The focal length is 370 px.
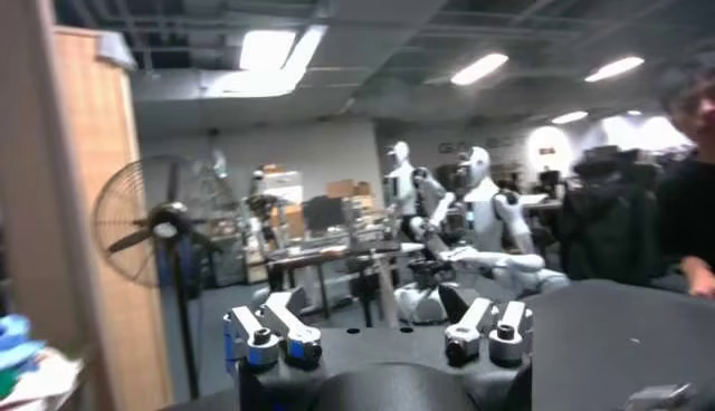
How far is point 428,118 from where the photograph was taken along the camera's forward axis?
23.178ft

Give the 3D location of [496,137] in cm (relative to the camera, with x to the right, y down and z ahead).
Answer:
(257.9, -128.8, 682.7)

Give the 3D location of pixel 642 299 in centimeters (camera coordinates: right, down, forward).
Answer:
(55.1, 17.9, 70.3)

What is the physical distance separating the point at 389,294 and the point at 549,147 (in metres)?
5.959

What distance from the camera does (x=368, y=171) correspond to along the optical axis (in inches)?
292.32

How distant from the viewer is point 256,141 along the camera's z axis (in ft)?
22.043

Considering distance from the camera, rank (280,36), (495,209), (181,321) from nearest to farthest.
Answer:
(181,321) < (495,209) < (280,36)

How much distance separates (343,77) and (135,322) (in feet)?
16.121

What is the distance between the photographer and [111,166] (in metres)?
1.592

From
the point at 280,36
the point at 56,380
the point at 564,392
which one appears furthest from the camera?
the point at 280,36

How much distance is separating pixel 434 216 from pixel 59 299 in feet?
7.758

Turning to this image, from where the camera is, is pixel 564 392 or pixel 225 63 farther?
pixel 225 63

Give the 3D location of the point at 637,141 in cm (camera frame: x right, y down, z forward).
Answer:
(475.2, -112.0, 618.8)

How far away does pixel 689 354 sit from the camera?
500mm

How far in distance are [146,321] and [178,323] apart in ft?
8.775

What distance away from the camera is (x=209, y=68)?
5.473 metres

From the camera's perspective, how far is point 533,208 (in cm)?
357.9

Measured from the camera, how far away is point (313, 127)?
7.010 m

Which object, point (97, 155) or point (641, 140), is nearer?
point (97, 155)

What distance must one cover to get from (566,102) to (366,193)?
156.56 inches

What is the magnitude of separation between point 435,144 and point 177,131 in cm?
469.5

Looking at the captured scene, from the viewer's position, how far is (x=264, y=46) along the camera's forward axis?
188.57 inches
